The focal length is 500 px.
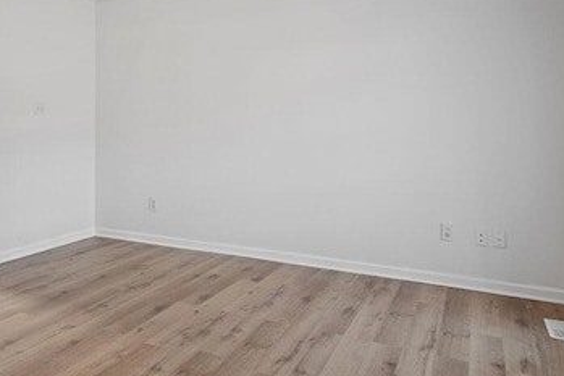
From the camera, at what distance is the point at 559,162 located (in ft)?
12.0

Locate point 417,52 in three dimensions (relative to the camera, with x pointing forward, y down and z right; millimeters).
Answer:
(3888, -1031, 1002)

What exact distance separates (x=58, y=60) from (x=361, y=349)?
142 inches

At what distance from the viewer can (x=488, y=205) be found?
3863 mm

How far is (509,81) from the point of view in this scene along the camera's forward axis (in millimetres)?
3708

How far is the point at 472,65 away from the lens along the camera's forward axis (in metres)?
3.78

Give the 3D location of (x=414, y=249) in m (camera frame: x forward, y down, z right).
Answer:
(4.08, 0.44, 0.97)

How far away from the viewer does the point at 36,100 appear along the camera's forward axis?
4.26 meters

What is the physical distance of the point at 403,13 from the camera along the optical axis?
3881 millimetres

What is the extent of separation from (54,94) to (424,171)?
3.31m

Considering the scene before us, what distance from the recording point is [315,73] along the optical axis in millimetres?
4155

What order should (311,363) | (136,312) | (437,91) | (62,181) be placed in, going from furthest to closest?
(62,181)
(437,91)
(136,312)
(311,363)

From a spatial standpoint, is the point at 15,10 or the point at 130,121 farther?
the point at 130,121

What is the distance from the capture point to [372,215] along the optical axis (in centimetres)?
415

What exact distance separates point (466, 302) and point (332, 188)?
1224mm

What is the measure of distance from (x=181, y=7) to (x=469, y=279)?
10.8ft

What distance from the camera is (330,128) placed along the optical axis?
417cm

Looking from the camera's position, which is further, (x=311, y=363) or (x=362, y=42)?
(x=362, y=42)

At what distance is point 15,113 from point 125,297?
196 cm

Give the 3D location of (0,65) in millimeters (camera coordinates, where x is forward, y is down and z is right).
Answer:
(3863, -1021, -2362)

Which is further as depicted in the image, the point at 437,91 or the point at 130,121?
the point at 130,121

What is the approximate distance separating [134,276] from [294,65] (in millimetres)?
2147

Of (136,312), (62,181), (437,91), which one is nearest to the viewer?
(136,312)
